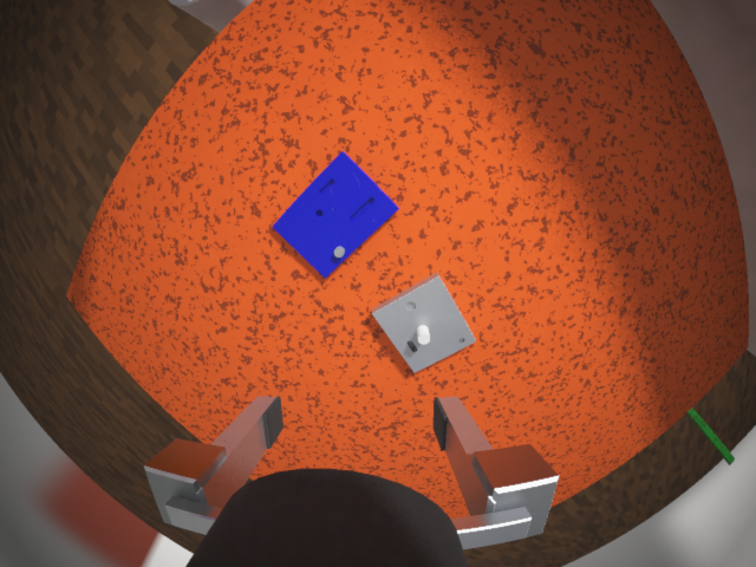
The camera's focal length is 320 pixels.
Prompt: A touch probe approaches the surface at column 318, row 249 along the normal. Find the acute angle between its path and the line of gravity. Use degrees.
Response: 0

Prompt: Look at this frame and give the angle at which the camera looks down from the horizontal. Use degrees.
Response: 69

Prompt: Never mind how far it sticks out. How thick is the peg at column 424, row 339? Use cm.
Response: 1.3

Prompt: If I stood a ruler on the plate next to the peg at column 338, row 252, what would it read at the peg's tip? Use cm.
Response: 0.7

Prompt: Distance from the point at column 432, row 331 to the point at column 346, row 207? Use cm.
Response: 16.9

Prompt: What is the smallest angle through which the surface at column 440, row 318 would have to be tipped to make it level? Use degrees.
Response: 0

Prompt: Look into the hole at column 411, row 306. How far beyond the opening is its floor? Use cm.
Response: 0.3

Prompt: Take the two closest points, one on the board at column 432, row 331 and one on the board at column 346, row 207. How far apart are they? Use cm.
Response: 6.4

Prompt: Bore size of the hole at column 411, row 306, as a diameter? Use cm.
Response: 1.1

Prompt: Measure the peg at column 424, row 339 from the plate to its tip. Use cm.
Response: 2.0

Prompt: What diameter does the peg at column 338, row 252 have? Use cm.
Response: 1.1

